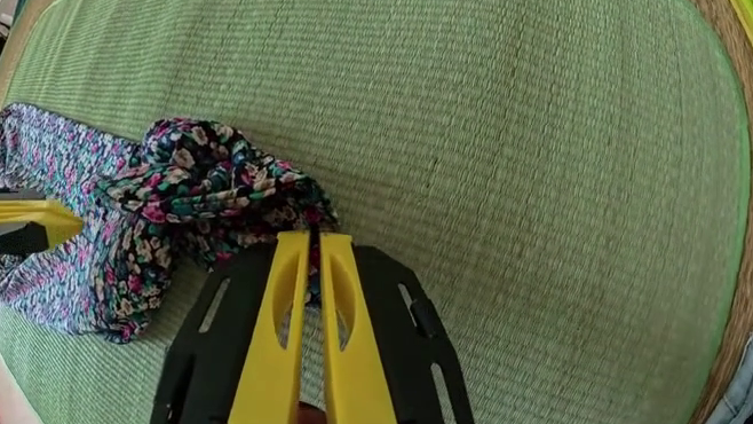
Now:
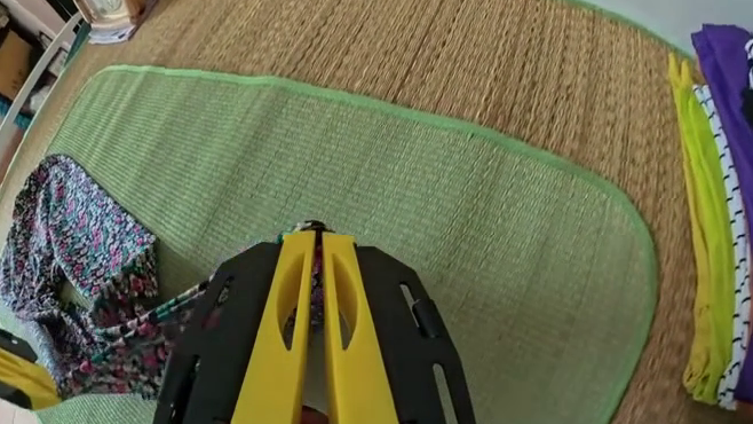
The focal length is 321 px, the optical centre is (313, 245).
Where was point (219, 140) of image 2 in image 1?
[176, 1]
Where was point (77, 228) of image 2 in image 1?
[32, 168]
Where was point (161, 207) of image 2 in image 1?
[116, 99]
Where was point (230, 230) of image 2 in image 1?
[200, 87]
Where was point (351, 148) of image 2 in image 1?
out of view
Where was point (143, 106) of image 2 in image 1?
[90, 14]
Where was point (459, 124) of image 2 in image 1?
out of view
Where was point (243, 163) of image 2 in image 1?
[207, 10]
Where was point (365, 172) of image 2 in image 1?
out of view
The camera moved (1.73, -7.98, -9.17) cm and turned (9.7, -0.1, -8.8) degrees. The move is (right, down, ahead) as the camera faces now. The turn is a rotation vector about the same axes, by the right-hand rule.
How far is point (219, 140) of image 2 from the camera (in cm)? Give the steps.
In image 1: (176, 1)
Lens distortion: too large to triangulate
Depth by eye ≈ 37.1 cm
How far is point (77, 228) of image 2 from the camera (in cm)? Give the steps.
In image 1: (32, 168)
Lens distortion: too large to triangulate
Depth by eye ≈ 45.3 cm
